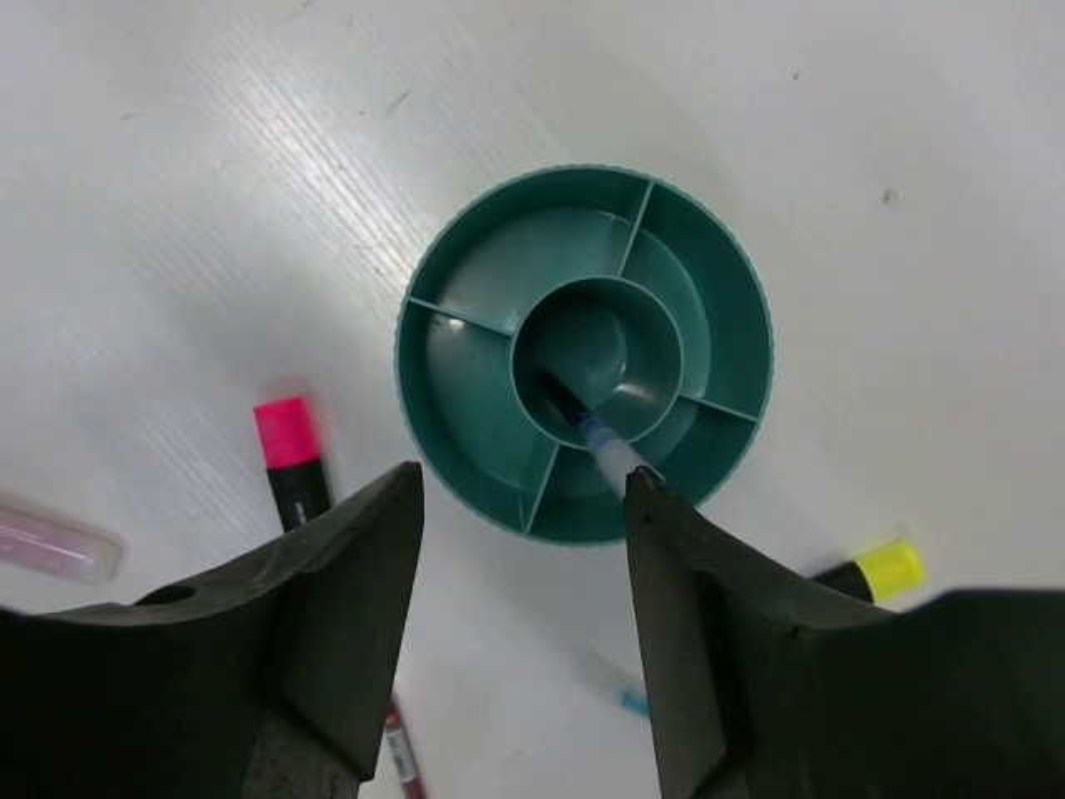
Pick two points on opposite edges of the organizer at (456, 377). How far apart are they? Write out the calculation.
Physical size ≈ 15.0 cm
Edge pixels: (409, 430), (755, 274)
Size in the image = sqrt((755 - 409)^2 + (430 - 274)^2) = 380 px
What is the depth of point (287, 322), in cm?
33.5
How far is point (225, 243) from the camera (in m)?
0.329
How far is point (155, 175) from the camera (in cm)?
32.4
